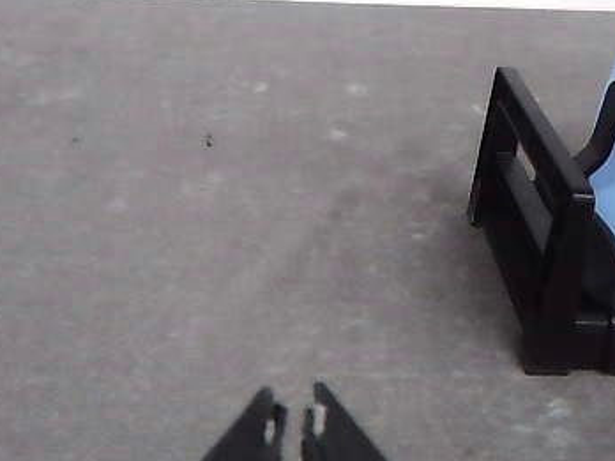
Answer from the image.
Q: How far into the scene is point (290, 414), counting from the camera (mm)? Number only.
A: 116
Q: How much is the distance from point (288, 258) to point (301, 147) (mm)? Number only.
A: 116
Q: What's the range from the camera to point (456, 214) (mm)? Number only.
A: 413
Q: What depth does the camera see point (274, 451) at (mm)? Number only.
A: 106
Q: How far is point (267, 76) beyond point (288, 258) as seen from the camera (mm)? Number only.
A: 191
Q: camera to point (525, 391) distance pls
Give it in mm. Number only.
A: 305
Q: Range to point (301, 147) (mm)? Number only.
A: 469
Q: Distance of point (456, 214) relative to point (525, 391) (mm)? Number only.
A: 128
